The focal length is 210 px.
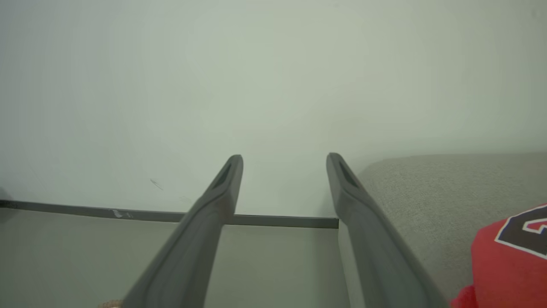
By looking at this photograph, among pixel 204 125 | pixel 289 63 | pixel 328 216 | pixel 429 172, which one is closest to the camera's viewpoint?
pixel 429 172

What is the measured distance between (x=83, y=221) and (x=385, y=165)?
99.9 cm

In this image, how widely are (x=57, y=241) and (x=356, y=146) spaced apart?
3.269 ft

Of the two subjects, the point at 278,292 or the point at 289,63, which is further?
the point at 278,292

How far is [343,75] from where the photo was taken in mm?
407

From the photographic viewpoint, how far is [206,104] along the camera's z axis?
0.476m

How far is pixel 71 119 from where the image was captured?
546 millimetres

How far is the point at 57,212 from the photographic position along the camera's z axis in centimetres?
79.6

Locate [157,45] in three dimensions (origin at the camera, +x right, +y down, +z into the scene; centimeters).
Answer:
(-23.1, -21.4, 41.5)

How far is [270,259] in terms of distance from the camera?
1.973 ft

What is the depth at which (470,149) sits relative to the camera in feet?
1.504

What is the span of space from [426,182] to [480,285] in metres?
0.182

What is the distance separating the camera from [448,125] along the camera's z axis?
1.429ft

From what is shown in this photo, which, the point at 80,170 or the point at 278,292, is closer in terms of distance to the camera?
the point at 278,292

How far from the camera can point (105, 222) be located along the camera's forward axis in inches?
29.40

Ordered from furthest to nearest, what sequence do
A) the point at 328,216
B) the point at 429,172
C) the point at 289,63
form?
the point at 328,216
the point at 289,63
the point at 429,172

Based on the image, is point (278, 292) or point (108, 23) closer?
point (108, 23)

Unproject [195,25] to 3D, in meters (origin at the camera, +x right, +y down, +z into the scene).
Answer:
(-0.146, -0.236, 0.388)

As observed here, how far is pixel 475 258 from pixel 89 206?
103.9 cm

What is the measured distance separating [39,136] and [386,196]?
3.005 ft

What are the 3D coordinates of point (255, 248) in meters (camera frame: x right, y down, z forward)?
(-0.055, 0.283, 0.632)

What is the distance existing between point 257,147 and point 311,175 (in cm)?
15.8

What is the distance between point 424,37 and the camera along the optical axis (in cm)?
35.3
